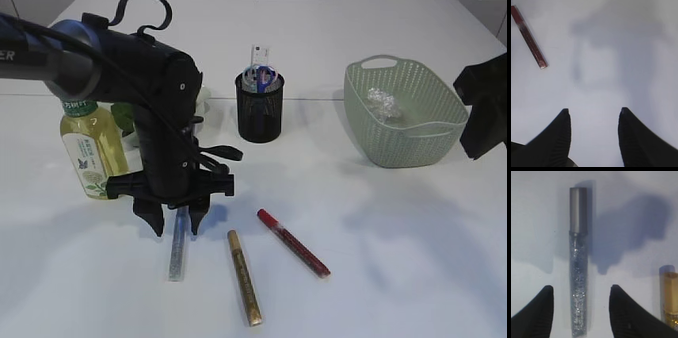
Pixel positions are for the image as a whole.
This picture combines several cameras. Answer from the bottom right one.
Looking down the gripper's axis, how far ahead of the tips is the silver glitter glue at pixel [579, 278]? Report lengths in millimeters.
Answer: 25
